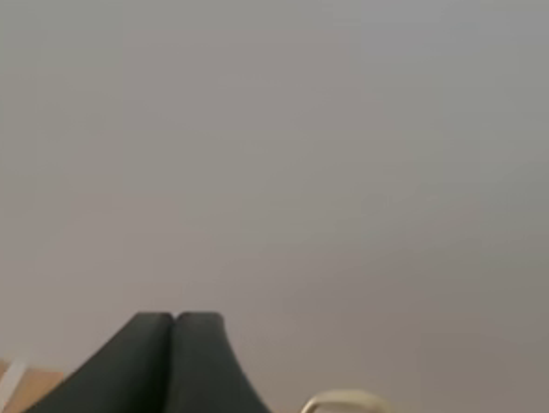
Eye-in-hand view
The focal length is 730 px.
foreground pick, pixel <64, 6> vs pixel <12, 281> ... pixel <64, 6>
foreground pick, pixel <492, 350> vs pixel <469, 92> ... pixel <469, 92>
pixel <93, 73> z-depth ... 0.428 metres
